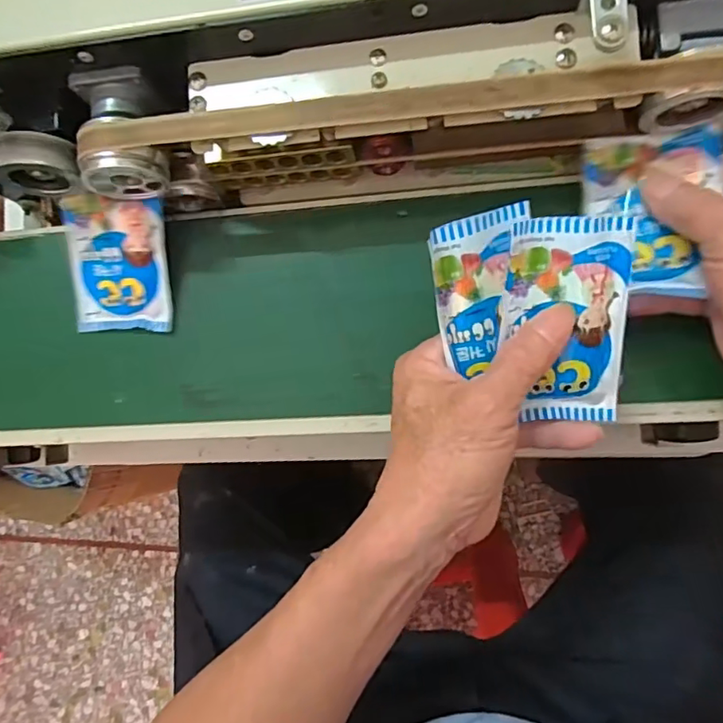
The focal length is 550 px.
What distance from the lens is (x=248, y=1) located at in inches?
10.55

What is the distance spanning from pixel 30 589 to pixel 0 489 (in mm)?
492

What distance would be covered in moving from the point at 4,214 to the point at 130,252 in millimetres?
322

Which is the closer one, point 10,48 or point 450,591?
point 10,48

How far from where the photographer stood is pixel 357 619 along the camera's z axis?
0.266 m

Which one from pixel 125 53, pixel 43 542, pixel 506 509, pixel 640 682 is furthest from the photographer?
pixel 43 542

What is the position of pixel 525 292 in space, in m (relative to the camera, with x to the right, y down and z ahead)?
(0.081, -0.034, 0.275)

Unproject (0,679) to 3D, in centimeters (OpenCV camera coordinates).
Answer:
(-84.8, 74.7, 125.2)

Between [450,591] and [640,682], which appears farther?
[450,591]

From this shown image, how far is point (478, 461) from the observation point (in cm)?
25.1

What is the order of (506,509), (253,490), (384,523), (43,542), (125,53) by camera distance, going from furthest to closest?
(43,542) > (506,509) > (253,490) > (125,53) > (384,523)

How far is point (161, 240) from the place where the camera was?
1.156ft

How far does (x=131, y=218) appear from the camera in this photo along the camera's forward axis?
1.142 feet

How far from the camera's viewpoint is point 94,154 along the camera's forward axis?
304mm

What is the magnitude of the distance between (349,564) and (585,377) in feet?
0.494

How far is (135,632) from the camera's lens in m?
1.232

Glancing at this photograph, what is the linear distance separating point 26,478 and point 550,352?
1.056m

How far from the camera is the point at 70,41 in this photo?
0.278 metres

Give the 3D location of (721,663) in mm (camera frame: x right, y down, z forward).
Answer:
(318, 269, 492)

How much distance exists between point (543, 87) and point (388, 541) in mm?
229

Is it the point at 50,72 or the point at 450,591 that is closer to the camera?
the point at 50,72

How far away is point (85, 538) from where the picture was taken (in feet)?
4.105

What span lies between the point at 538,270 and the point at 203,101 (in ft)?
0.655
